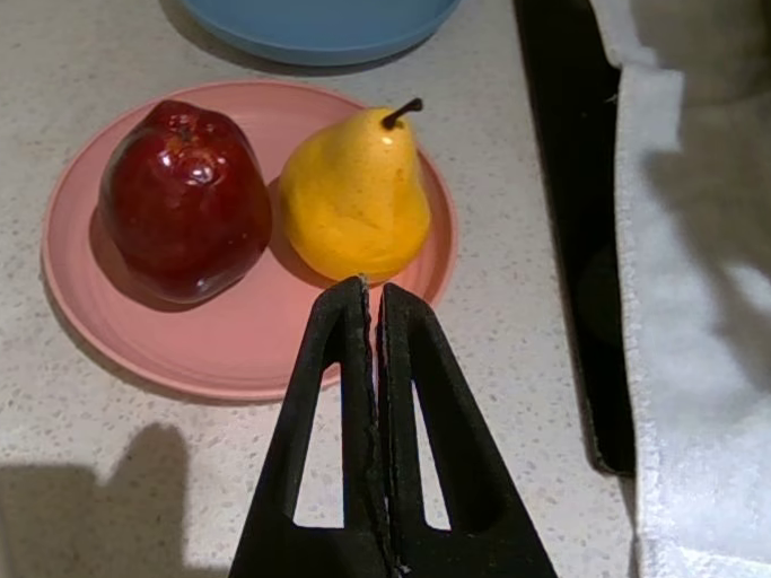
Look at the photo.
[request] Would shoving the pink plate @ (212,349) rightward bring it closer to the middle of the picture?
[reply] Yes.
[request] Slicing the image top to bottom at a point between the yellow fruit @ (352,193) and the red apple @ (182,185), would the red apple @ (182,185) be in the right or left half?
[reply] Left.
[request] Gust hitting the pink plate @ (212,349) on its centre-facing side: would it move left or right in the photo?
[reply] Left.
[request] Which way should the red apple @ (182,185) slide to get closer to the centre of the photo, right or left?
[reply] Right.
